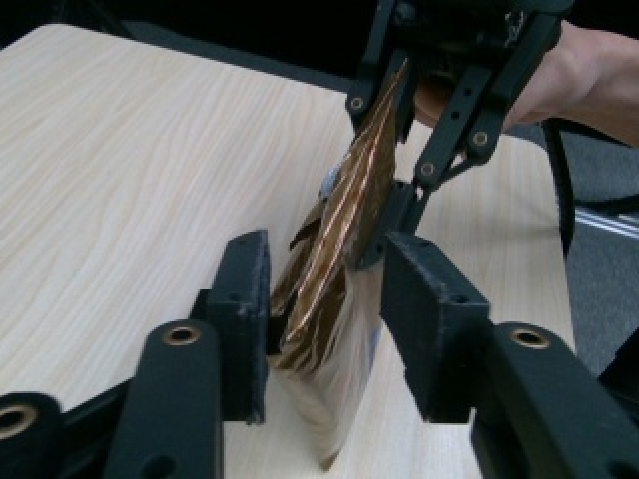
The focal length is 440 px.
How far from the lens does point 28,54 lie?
17.66 inches

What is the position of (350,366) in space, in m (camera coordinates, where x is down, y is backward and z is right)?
(0.052, -0.180, 0.012)

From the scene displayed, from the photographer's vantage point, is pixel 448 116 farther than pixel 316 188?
No

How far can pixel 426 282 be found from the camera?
82mm

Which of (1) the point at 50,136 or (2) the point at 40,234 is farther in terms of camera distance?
(1) the point at 50,136

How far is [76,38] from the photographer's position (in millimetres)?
481

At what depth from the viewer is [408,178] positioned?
40.7cm

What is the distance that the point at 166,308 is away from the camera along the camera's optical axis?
28.9cm

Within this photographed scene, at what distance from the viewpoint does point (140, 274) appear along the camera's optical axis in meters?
0.303

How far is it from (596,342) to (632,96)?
1060 mm

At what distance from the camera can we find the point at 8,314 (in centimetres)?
26.9

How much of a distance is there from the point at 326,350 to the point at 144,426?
3.76 inches

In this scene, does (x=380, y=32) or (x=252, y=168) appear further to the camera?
(x=252, y=168)

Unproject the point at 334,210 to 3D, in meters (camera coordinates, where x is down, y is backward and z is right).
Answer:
(-0.009, -0.135, 0.004)

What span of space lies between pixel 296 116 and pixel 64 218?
240mm

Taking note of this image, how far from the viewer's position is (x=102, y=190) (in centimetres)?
34.6

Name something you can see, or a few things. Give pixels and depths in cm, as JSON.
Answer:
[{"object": "pouch", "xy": [336, 270], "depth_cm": 13.1}]

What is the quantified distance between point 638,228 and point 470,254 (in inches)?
51.90
